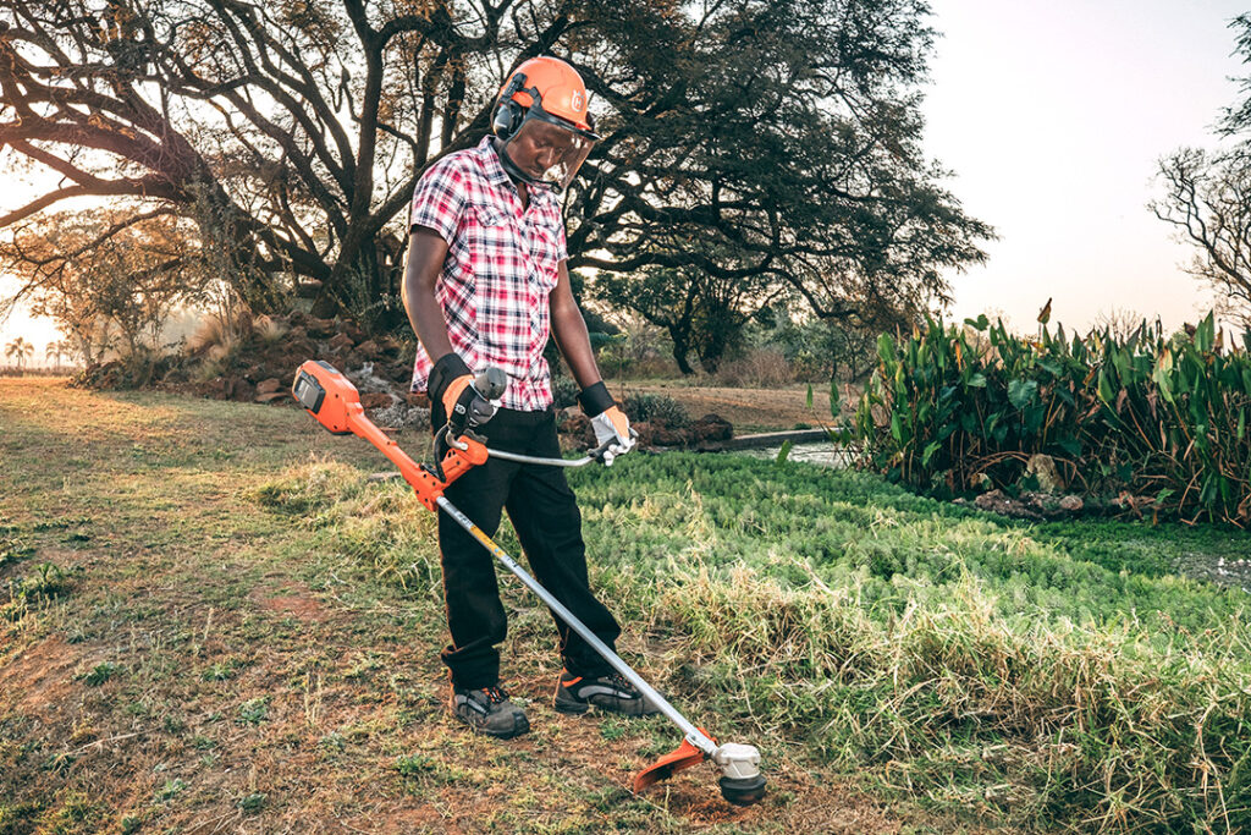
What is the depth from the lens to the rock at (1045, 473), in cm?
693.0
